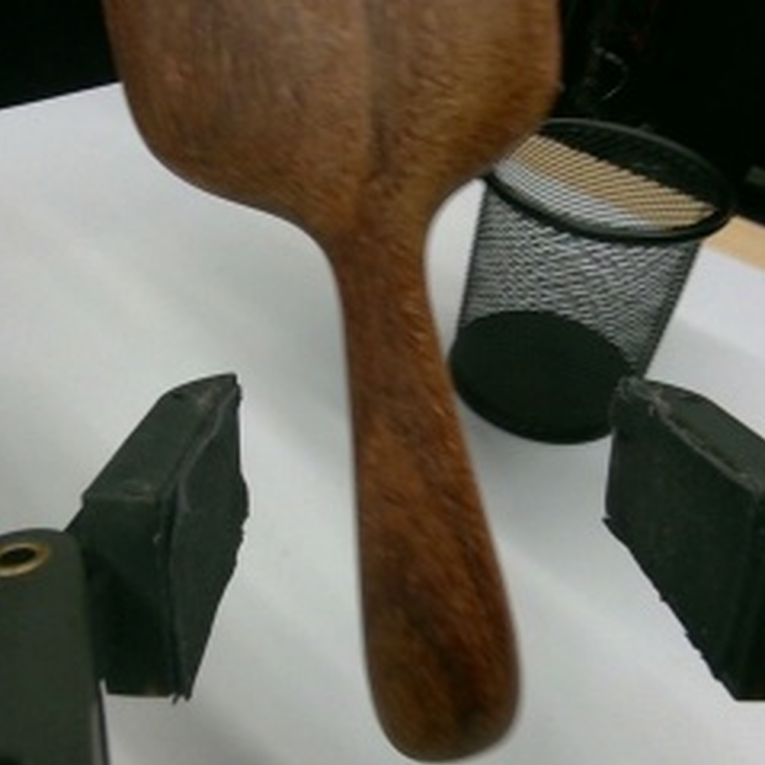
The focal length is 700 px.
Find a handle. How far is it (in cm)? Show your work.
Position in the image: (436, 609)
Opposite edges: (360, 502), (475, 488)
Size in pixels = sqrt((475 - 360)^2 + (502 - 488)^2) = 116 px
Real size ≈ 2.2 cm
Distance from the camera = focal length * real size / size in pixels = 700 * 2.2 / 116 = 13.3 cm
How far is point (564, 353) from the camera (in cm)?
25.2
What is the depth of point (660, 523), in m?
0.09
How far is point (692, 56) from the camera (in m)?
1.62
